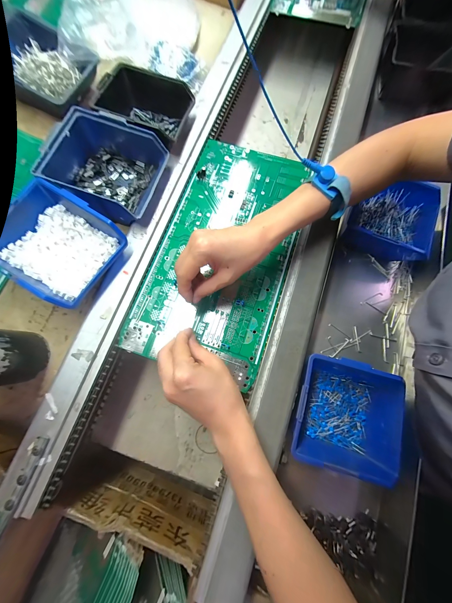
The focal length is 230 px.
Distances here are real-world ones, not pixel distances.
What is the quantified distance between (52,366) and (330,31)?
0.817 meters

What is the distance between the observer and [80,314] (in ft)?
1.038

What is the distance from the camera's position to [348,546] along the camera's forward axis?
277mm

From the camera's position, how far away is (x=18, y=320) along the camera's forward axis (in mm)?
306

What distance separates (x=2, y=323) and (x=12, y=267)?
0.082 m

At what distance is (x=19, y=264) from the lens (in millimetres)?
291

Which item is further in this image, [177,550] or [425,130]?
[177,550]

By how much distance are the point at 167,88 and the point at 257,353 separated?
0.438 meters

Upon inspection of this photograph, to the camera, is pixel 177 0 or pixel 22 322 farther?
pixel 177 0

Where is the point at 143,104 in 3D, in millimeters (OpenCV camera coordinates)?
(-142, -339, 392)

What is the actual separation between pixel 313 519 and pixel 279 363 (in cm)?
20.4

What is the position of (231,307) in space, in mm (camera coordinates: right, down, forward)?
(7, 9, 312)

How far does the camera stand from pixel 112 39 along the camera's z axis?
380mm

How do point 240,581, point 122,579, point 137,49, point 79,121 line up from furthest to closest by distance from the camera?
point 137,49 > point 79,121 > point 122,579 > point 240,581

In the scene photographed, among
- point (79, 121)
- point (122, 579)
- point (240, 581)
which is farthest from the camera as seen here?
point (79, 121)

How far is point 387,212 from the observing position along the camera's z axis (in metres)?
0.351

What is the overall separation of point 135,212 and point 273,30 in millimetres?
533

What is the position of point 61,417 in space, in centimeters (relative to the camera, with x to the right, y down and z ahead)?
(-19.4, 13.7, 26.7)

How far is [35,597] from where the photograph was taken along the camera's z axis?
1.142ft

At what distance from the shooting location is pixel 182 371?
0.732 ft

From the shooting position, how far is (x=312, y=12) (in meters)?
0.481

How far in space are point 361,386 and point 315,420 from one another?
8.2cm

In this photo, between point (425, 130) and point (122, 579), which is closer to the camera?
point (425, 130)
